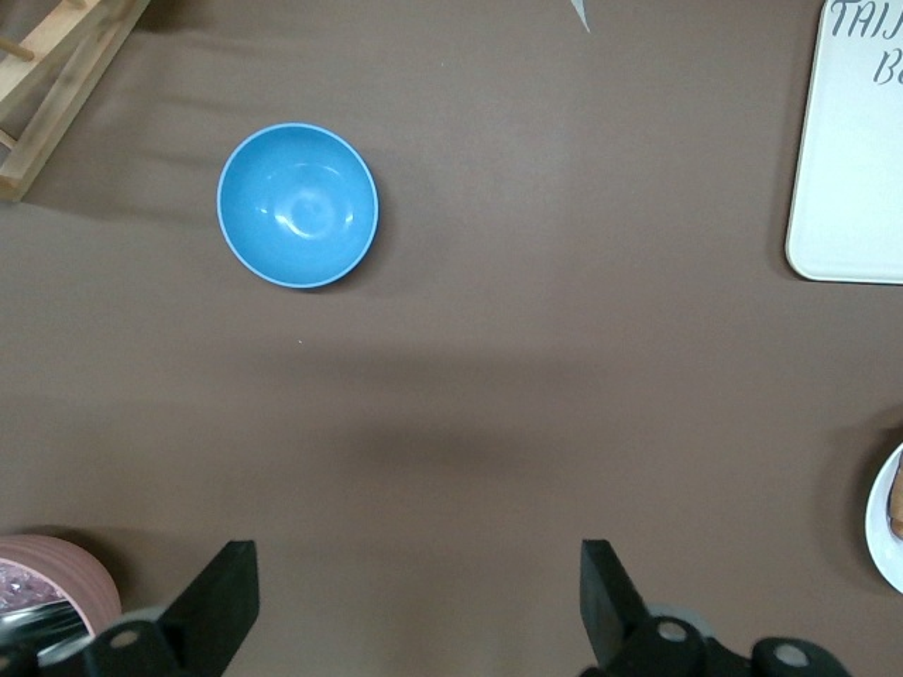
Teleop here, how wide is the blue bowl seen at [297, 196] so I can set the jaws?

5.3 inches.

